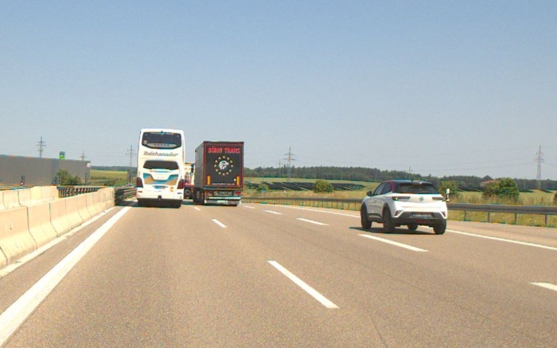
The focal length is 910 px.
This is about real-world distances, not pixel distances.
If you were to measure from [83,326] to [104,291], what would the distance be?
2785mm

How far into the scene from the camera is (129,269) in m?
14.6

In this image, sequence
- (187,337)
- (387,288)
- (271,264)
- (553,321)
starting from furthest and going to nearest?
1. (271,264)
2. (387,288)
3. (553,321)
4. (187,337)

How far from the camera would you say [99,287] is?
1243cm

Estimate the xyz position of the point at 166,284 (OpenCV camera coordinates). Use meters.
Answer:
(-1.60, 1.50, 12.84)

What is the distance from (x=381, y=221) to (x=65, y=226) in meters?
10.1

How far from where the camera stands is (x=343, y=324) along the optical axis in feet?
31.9

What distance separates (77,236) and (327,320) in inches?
536

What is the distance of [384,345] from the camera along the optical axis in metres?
8.55

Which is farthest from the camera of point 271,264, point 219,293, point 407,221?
point 407,221

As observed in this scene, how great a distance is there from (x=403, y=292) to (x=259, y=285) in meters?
2.00

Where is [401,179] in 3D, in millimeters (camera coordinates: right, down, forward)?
(3637, 164, 27503)

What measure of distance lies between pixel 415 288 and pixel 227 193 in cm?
4414

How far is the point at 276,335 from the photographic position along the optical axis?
8847mm

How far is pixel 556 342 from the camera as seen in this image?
9016 mm

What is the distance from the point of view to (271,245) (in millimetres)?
20997

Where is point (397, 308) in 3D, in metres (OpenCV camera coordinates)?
(1.39, 1.52, 10.91)

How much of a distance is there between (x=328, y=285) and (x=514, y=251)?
8.37m

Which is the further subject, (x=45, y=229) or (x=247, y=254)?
(x=45, y=229)

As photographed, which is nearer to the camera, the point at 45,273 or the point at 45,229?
the point at 45,273

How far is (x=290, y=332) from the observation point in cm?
915

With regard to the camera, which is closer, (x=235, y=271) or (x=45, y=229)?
(x=235, y=271)

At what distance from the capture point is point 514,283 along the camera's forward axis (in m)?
14.1
